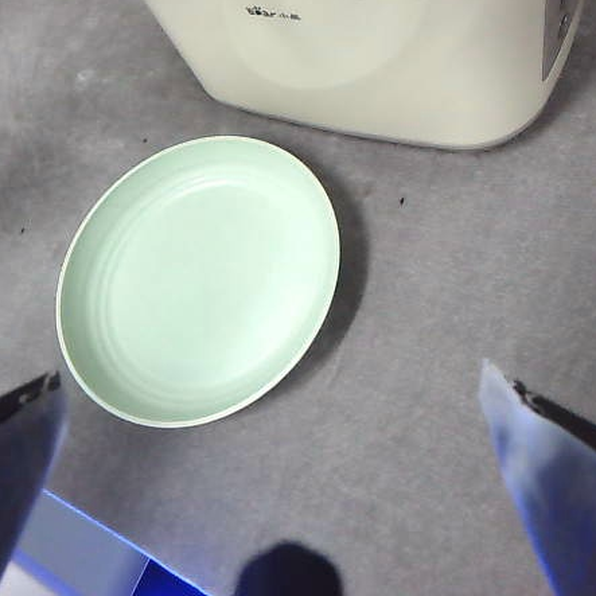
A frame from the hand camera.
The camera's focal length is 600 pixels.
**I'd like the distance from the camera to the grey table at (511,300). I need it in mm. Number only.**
341

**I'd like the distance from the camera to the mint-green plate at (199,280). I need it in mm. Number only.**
408

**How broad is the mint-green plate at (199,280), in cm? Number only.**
20.0

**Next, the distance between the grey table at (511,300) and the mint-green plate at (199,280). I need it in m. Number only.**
0.196

